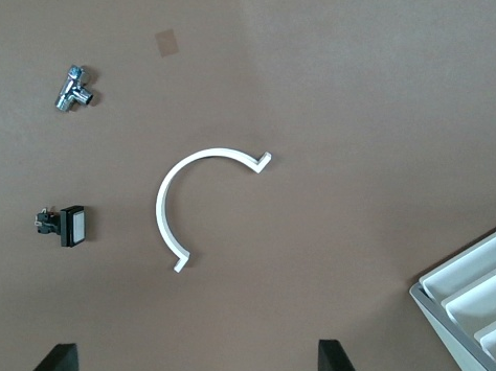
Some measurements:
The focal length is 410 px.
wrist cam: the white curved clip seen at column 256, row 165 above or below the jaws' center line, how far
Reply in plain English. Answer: Move 71 mm up.
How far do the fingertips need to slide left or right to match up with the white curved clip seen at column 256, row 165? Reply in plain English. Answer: 48 mm right or so.
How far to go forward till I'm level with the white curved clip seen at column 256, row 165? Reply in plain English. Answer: 356 mm.
